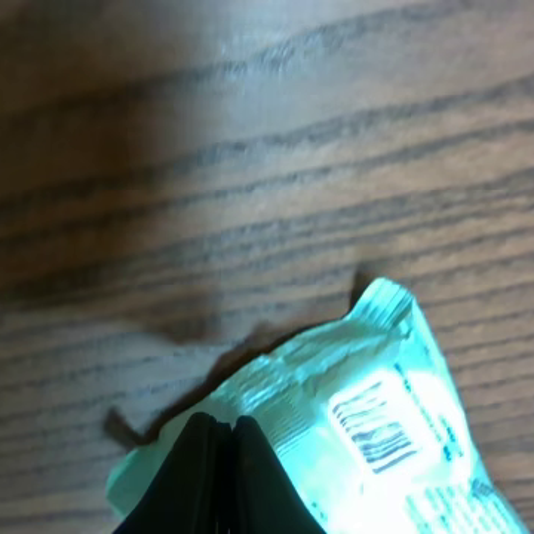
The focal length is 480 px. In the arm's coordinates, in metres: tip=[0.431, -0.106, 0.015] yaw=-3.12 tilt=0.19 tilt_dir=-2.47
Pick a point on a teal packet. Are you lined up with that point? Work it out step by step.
Teal packet: at (347, 395)
Going straight down, the gripper lands at: (204, 380)
Offset right in the picture ≈ 0.028 m
Offset up in the picture ≈ 0.005 m, after correcting for the viewing angle (in raw pixels, the point is below the landing spot)
Picture right, in the arm's axes = (cos(yaw), sin(yaw)) = (cos(-3.12), sin(-3.12)) = (-1.000, -0.022)
Picture up, in the arm's axes = (-sin(yaw), cos(yaw)) = (0.022, -1.000)
Move = offset right × picture right + offset up × picture up = 0.028 × (-1.000, -0.022) + 0.005 × (0.022, -1.000) = (-0.028, -0.006) m
Goal = tip + move = (0.431, -0.106) + (-0.028, -0.006) = (0.403, -0.112) m
Length of the move = √((-0.028)² + (-0.006)²) = 0.029 m
Lined up (within 0.02 m)? 0.029 ≥ 0.02, so no
